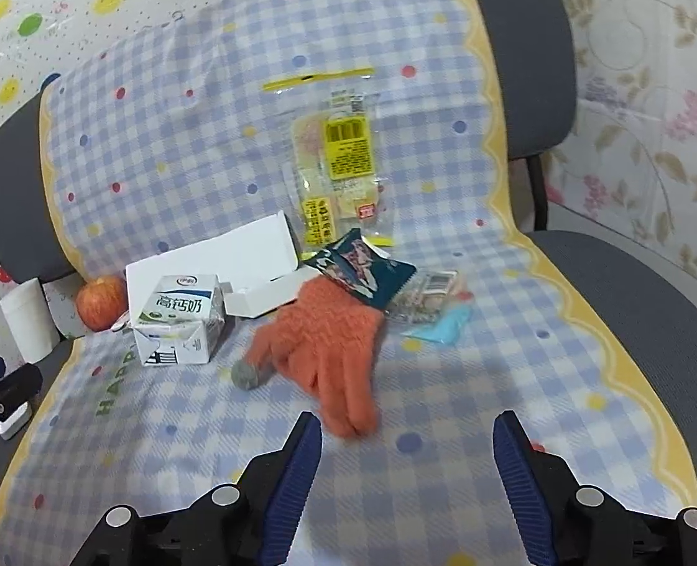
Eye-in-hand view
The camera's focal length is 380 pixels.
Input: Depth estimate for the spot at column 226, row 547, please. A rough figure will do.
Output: Somewhere near 0.06 m.
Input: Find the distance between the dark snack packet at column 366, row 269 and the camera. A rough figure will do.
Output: Looks like 0.30 m.
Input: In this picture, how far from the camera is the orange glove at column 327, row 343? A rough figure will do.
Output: Looks like 0.25 m.
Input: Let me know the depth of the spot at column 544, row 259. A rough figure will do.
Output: It's about 0.34 m away.
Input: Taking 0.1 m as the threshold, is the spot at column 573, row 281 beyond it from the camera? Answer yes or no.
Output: yes
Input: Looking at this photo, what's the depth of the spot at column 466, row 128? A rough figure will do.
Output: 0.39 m, roughly.
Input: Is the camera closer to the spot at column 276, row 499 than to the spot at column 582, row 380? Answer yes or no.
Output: yes
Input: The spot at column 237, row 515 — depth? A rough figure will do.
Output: Depth: 0.07 m.
